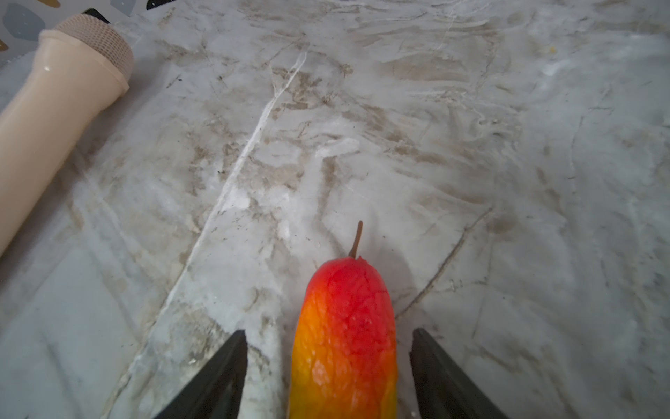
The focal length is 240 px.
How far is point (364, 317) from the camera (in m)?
0.08
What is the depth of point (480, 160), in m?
0.14
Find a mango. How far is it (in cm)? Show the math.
Location: (344, 326)
Endpoints: (298, 320), (394, 320)
Size in the image = 394 - 298 = 96 px
Actual size ≈ 3.6 cm
Distance = focal length · actual size / size in the image = 240 · 3.6 / 96 = 9.0 cm
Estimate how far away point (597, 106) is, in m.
0.15
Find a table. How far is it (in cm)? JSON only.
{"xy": [471, 145], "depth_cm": 14.9}
